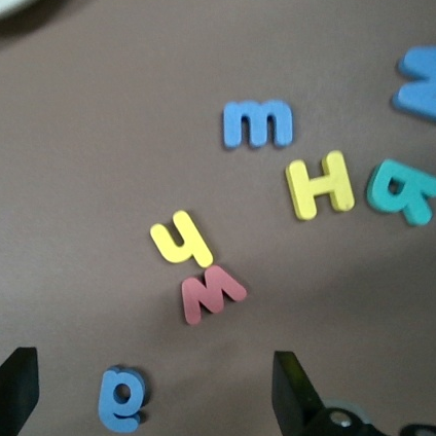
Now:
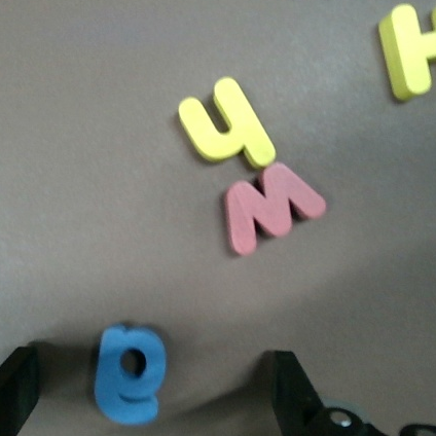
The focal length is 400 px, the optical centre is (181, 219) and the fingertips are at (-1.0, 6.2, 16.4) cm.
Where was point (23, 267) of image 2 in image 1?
[54, 329]
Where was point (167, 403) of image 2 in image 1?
[145, 419]
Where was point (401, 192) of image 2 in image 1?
[299, 282]
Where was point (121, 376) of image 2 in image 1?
[115, 401]
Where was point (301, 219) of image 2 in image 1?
[230, 301]
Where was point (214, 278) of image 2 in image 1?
[175, 338]
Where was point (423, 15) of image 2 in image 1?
[315, 164]
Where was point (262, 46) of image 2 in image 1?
[207, 186]
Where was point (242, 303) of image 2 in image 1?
[193, 356]
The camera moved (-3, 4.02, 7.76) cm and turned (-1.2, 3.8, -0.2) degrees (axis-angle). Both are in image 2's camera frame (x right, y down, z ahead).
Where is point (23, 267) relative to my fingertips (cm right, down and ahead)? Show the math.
Match in image 1: (54, 329)
Lens distortion: small
With the camera's turn undone = (54, 329) rotated by (1.2, -3.8, 0.2) degrees = (25, 322)
Shift in y = 322 − 267 = 55 px
Pixels from centre = 322 − 219 = 103 px
Depth = (focal length × move down − pixels from centre × move ahead) ÷ shift = (400 × 4.02 − 103 × 7.76) ÷ 55 = (1608 − 799.28) ÷ 55 = 808.72 ÷ 55 = 14.7 cm
Right of the camera = (x − centre x) × depth ÷ focal length = (23 − 181) × 14.7 ÷ 400 = -5.8 cm
Down from the camera = (y − centre y) × depth ÷ focal length = (267 − 219) × 14.7 ÷ 400 = 1.8 cm
From the fingertips = (right, down, depth) − fingertips = (-5.8, 1.8, 14.7) − (-1.0, 6.2, 16.4) = (-4.8, -4.4, -1.7) cm
If I closed now, would that point be between the fingertips? no
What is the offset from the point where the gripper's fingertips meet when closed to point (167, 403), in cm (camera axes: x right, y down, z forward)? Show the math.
Match in image 1: (145, 419)
Lens distortion: small
With the camera's turn undone = (145, 419) rotated by (1.2, -3.8, 0.2) degrees = (118, 410)
Shift in x = 118 − 167 = -49 px
Pixels from centre = 118 − 181 = -63 px
Depth = (focal length × move right − pixels from centre × move ahead) ÷ shift = (400 × (-3) − (-63) × 7.76) ÷ (-49) = (-1200 − (-488.88)) ÷ (-49) = -711.12 ÷ (-49) = 14.5 cm
Right of the camera = (x − centre x) × depth ÷ focal length = (167 − 181) × 14.5 ÷ 400 = -0.5 cm
Down from the camera = (y − centre y) × depth ÷ focal length = (403 − 219) × 14.5 ÷ 400 = 6.7 cm
From the fingertips = (right, down, depth) − fingertips = (-0.5, 6.7, 14.5) − (-1.0, 6.2, 16.4) = (0.5, 0.5, -1.9) cm
If I closed now, would that point be between the fingertips? yes
